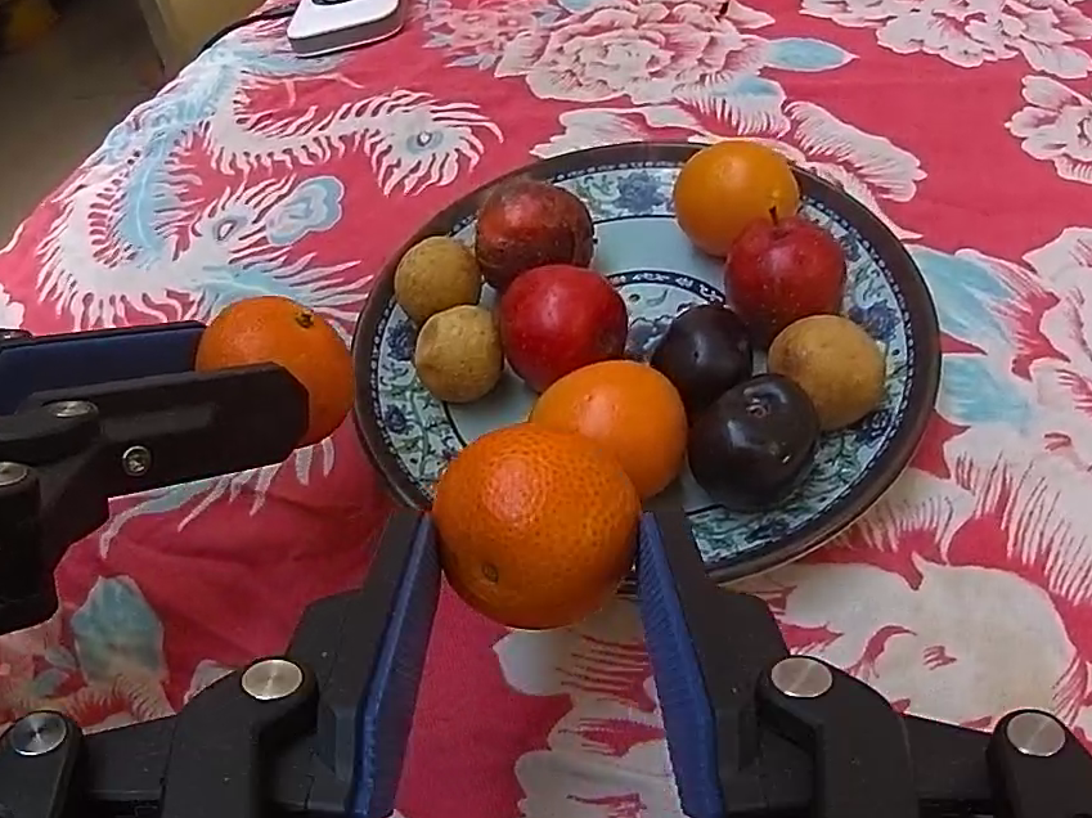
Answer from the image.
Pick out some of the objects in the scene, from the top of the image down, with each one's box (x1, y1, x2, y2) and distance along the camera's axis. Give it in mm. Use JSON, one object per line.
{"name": "blue patterned plate", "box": [354, 143, 939, 580], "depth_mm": 190}
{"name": "dark purple plum", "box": [648, 304, 754, 419], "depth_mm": 172}
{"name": "dark purple plum", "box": [688, 374, 821, 511], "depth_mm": 151}

